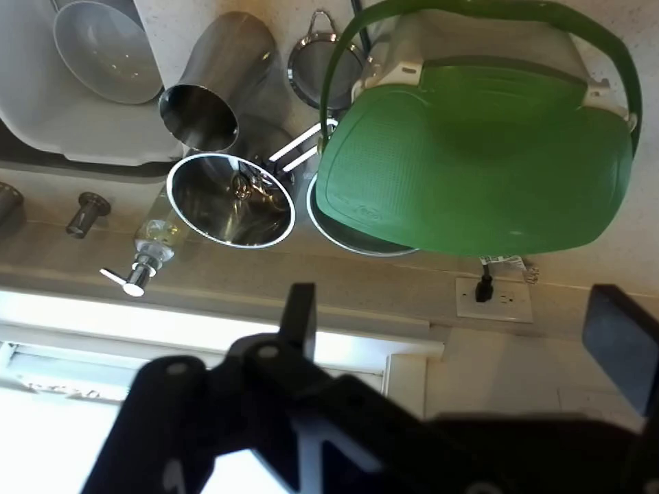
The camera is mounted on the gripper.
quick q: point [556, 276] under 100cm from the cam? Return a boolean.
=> true
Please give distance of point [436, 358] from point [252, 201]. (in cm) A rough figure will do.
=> 38cm
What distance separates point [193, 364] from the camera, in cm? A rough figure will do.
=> 11cm
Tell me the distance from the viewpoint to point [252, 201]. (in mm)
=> 784mm
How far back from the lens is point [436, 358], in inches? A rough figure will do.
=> 31in
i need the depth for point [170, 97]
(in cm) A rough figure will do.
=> 51cm
